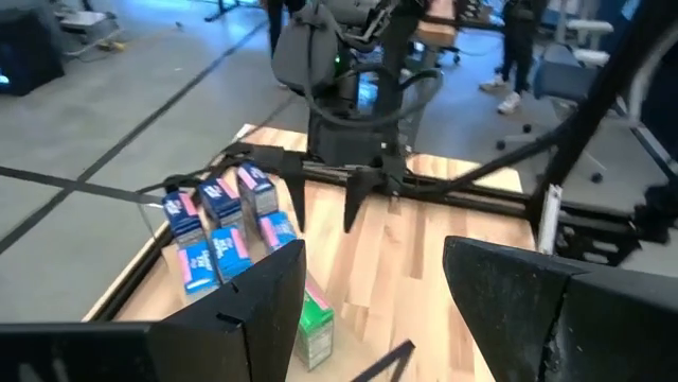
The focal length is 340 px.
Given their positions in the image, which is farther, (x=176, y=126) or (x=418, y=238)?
(x=176, y=126)

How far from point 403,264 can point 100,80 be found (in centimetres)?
338.9

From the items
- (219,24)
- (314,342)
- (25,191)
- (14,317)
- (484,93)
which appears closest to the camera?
(314,342)

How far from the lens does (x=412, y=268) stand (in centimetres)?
69.0

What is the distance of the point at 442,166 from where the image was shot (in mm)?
954

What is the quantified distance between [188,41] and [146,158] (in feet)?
7.363

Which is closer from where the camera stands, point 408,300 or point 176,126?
point 408,300

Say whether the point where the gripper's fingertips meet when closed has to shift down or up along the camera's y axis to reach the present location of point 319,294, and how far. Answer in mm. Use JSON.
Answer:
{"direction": "down", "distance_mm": 106}

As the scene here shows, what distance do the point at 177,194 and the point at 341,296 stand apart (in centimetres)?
33.3

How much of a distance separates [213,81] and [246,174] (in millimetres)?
2917

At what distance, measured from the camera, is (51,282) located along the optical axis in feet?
4.887

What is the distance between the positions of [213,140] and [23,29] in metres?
1.698

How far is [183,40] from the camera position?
12.589 feet

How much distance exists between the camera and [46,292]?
4.773 ft

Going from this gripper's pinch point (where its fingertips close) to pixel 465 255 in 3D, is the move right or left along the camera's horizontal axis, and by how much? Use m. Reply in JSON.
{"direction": "right", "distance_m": 0.021}

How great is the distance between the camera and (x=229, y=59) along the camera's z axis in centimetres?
352.7

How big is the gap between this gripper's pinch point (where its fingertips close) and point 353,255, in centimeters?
60.3

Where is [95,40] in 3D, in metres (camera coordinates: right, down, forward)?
(-2.540, -1.577, 3.492)

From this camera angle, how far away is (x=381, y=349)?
56.7 cm

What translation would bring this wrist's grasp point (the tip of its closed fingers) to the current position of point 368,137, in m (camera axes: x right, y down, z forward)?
(0.018, -0.081, 0.265)

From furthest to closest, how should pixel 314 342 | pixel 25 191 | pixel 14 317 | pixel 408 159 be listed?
1. pixel 25 191
2. pixel 14 317
3. pixel 408 159
4. pixel 314 342

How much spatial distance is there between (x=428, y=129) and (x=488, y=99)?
0.951m

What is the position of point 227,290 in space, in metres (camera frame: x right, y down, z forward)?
(-0.024, 0.020, 0.071)

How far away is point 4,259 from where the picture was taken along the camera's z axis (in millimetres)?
1556

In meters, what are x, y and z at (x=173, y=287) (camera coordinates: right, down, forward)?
(-0.307, 0.169, 0.619)

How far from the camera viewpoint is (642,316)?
4.2 cm

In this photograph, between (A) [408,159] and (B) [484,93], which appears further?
(B) [484,93]
